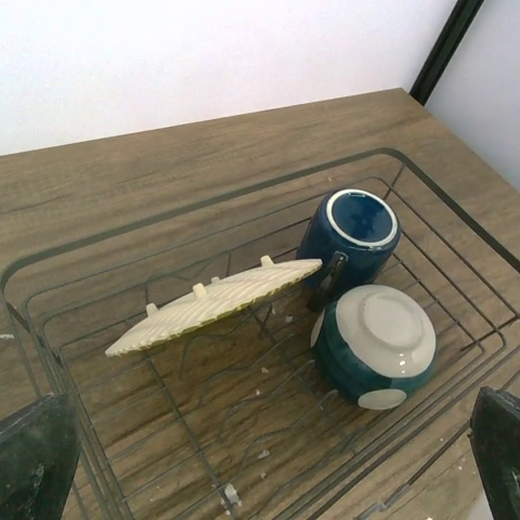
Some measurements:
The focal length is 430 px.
<question>Picture-wise, does getting the small bowl @ <374, 336> to the dark blue cup require moving it down or up?</question>
<answer>up</answer>
<question>In terms of the image's left and right, which way does the small bowl @ <374, 336> go to reach the tan plate @ <210, 302>?</question>
<answer>left</answer>
<question>Is the tan plate @ <210, 302> to the left or right of the dark blue cup in the image?</question>
<answer>left</answer>
<question>Would the gripper, opening to 6.3 centimetres, be wide enough for the small bowl @ <374, 336>? Return a boolean.</question>
<answer>false</answer>
